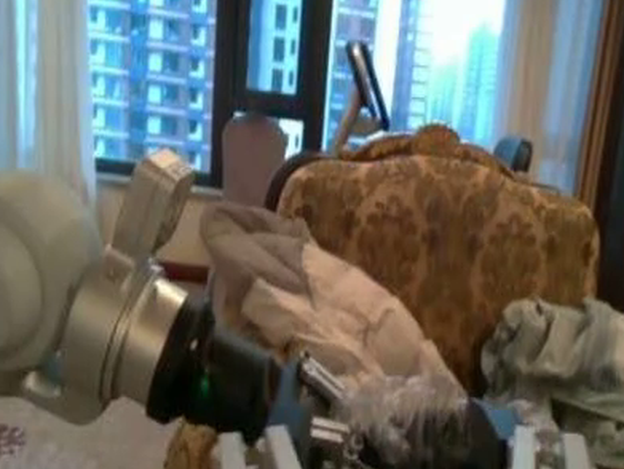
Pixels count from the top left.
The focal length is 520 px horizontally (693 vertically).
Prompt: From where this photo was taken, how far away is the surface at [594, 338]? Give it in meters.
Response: I'd say 1.176 m.

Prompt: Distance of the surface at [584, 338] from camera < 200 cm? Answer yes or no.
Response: yes

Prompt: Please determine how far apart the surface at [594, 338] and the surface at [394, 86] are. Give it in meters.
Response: Estimated: 2.505 m.

